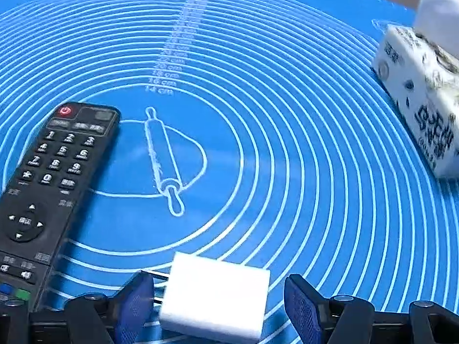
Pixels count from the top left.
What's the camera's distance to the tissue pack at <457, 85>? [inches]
About 8.8 inches
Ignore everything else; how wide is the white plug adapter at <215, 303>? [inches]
About 1.8 inches
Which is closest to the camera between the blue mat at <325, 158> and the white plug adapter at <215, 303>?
The white plug adapter
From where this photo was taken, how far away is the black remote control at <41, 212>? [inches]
About 7.0 inches
